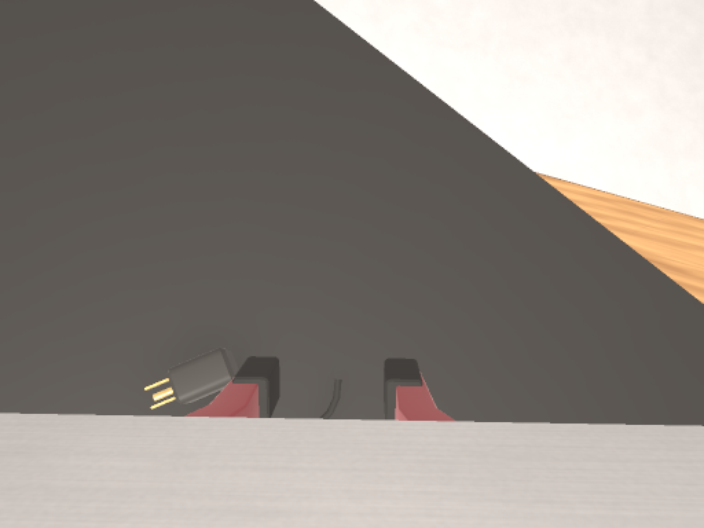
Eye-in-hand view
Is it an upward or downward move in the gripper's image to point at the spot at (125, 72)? Go up to aim at the spot at (125, 72).
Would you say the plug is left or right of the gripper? I'd say left.
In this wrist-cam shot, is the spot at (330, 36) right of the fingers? no
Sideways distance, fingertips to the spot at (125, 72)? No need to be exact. Estimate: 19 cm to the left.
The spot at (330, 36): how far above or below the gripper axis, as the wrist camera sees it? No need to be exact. That's 17 cm up, gripper frame.
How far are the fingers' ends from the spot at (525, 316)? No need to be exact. It measures 29 cm.
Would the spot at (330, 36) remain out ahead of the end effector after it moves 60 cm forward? no
